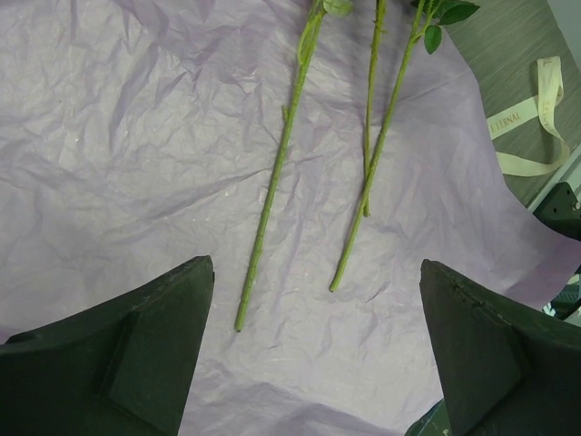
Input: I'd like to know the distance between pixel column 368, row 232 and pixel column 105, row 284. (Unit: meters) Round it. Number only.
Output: 0.22
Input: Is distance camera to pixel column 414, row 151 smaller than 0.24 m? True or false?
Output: False
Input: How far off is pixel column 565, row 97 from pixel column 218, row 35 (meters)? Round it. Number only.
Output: 0.48
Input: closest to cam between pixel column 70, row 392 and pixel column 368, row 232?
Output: pixel column 70, row 392
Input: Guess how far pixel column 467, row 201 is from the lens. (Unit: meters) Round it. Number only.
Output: 0.42
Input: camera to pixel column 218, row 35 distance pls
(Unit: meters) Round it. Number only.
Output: 0.32
